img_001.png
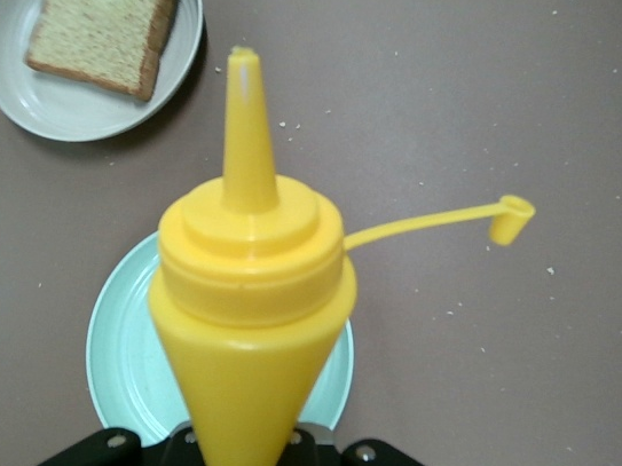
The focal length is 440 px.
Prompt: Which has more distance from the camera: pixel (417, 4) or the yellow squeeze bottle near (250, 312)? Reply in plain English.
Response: Pixel (417, 4) is further.

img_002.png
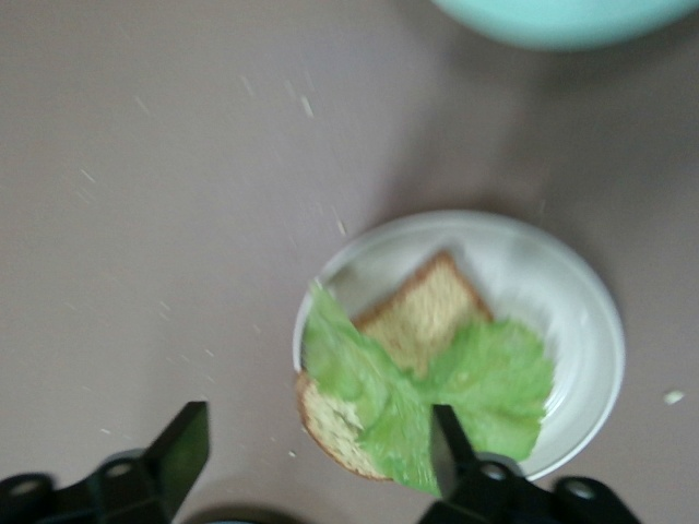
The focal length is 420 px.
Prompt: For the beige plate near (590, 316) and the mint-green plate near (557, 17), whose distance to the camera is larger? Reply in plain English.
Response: The beige plate, it's more distant.

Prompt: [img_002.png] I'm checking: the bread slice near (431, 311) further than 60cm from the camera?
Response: nope

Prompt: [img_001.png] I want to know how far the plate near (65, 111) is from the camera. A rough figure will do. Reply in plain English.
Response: Around 38cm.

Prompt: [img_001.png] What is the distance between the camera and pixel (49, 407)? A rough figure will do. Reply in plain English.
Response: Maybe 35cm.

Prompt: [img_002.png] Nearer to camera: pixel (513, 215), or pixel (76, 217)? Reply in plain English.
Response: pixel (513, 215)

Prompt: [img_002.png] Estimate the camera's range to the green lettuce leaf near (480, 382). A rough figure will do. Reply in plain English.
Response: It's about 26cm away.

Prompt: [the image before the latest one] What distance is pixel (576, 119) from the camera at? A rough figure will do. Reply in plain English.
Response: The camera is 34cm from pixel (576, 119).

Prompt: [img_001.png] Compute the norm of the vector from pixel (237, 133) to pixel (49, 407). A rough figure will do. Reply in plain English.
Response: 37cm or so.

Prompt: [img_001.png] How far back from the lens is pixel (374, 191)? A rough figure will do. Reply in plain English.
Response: That's 35cm.

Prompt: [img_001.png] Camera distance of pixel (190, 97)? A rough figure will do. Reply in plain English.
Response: Approximately 38cm.

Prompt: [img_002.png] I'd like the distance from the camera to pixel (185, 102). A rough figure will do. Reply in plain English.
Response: Approximately 27cm.

